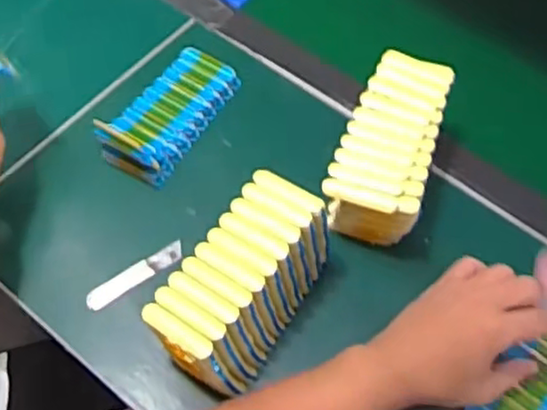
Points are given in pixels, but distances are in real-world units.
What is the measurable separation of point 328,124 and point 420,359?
0.282 metres

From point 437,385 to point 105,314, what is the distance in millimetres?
283

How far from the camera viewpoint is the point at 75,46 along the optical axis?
751 mm

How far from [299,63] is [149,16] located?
0.178 m

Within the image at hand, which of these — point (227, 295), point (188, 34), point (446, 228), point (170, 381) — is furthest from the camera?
point (188, 34)

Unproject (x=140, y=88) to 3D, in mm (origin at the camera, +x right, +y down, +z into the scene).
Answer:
(-137, -120, 705)

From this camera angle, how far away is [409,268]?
638mm

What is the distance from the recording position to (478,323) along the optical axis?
0.521 m

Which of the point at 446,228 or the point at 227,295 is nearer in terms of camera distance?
the point at 227,295

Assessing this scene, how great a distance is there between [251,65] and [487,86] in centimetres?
29.2

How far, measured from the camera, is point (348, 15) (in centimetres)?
88.9

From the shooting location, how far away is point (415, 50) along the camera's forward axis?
2.762ft

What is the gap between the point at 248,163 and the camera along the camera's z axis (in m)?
0.685

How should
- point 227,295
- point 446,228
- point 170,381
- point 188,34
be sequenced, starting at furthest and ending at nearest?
point 188,34, point 446,228, point 170,381, point 227,295

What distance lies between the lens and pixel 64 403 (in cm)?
78.4

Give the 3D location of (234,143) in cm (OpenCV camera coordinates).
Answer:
(-3.9, -6.1, 69.0)

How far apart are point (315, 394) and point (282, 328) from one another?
3.29 inches

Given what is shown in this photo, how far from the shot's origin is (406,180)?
22.80 inches

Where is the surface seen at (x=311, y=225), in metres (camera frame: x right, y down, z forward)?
(0.029, 0.016, 0.535)

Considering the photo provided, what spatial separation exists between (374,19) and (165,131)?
0.349 m

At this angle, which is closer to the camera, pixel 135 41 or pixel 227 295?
pixel 227 295

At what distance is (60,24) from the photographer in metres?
0.742
